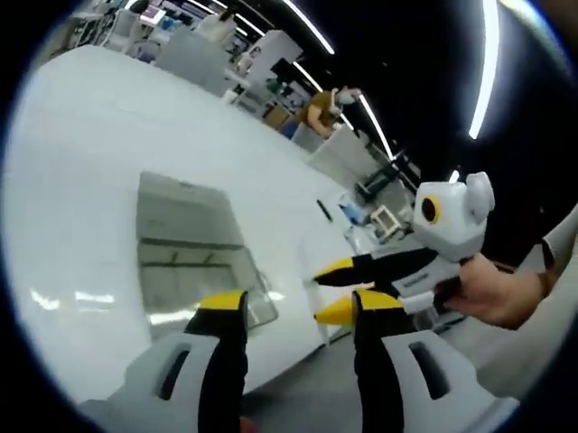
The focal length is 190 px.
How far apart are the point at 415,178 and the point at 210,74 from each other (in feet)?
17.33

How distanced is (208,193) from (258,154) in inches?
17.53

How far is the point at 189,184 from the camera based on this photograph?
0.28m

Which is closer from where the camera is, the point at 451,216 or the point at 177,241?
the point at 451,216

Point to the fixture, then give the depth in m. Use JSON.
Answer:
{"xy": [181, 262], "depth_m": 0.214}

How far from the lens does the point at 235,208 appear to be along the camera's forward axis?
1.290 ft

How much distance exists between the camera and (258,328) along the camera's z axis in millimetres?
236

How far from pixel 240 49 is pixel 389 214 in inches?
177.72

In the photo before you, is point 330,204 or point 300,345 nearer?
point 300,345

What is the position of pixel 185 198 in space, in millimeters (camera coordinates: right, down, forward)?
(-183, -17, 275)

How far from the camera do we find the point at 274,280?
13.07 inches

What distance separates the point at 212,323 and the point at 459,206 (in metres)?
0.19

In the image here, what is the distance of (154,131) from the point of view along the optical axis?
1.094ft

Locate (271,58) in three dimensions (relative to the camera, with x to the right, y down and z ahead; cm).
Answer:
(-62.9, -361.2, 350.5)

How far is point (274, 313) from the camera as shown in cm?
22.2

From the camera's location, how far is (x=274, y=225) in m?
0.46

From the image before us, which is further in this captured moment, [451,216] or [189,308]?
[189,308]

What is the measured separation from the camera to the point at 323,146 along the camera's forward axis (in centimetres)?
115.2

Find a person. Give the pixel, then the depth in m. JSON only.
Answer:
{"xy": [323, 105], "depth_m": 1.516}
